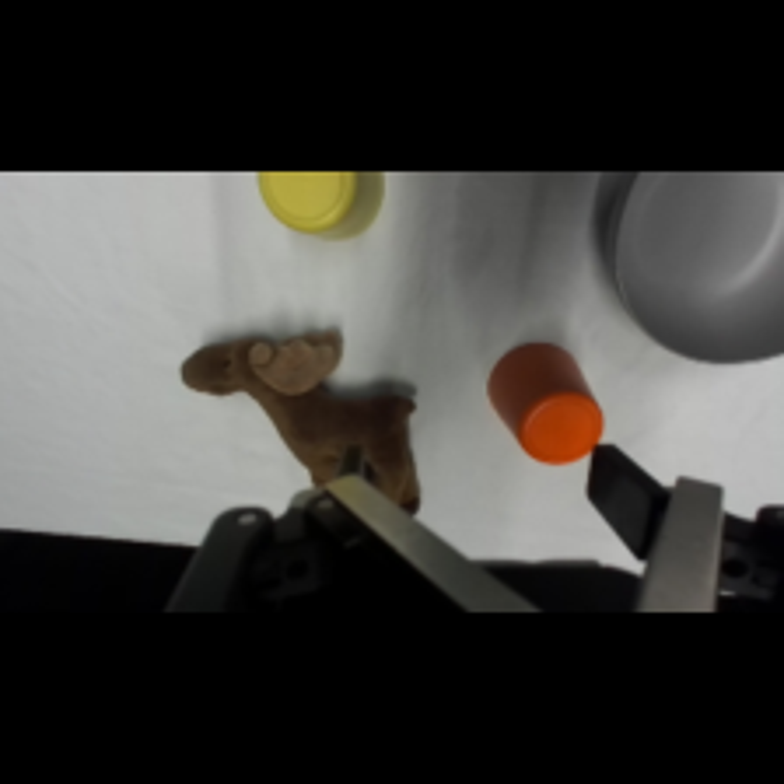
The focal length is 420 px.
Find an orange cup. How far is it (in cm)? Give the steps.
Location: (544, 404)
Opposite edges: (519, 352), (573, 461)
Span in the image = sqrt((573 - 519)^2 + (461 - 352)^2) = 122 px
Actual span ≈ 9.3 cm
Distance from the camera = focal length * actual span / span in the image = 420 * 9.3 / 122 = 32.0 cm
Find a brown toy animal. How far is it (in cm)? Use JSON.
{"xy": [316, 407], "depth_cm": 33.7}
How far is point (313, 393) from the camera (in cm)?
34.1
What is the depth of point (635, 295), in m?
0.311
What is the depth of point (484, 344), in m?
0.354
